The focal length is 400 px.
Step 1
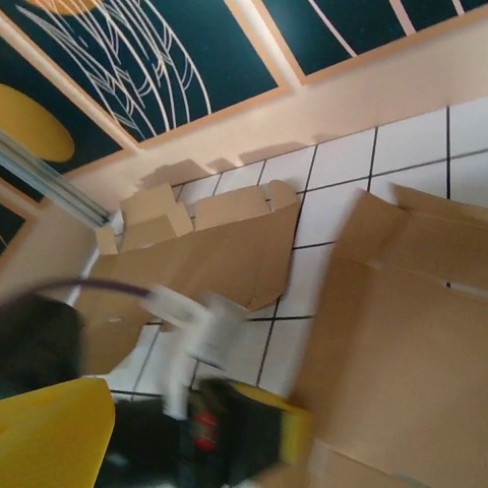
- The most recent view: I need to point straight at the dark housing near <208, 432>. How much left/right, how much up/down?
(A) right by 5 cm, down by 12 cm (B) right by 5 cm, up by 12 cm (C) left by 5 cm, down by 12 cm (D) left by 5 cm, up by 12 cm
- C
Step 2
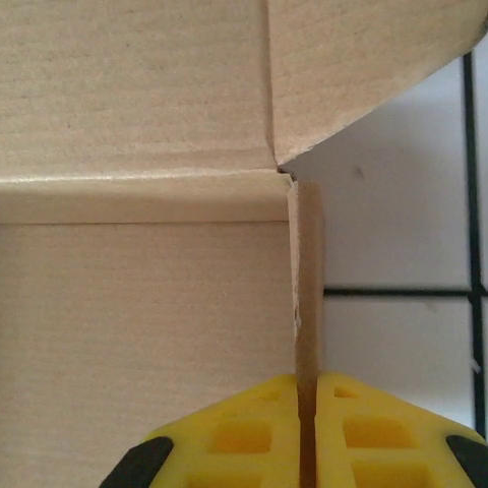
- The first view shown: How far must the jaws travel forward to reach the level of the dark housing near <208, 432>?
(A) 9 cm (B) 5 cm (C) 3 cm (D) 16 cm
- A
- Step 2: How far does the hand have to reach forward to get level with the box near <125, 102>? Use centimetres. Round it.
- 3 cm
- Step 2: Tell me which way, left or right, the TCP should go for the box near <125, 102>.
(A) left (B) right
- A
